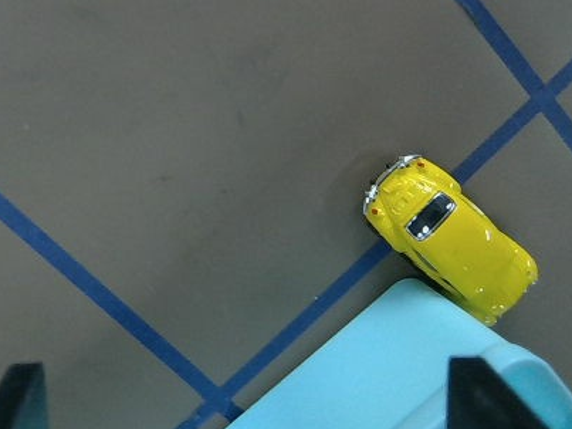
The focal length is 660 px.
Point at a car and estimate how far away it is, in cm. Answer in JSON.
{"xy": [419, 208], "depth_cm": 32.4}
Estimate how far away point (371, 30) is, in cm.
32.9
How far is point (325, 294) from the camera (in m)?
0.36
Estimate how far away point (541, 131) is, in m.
0.35
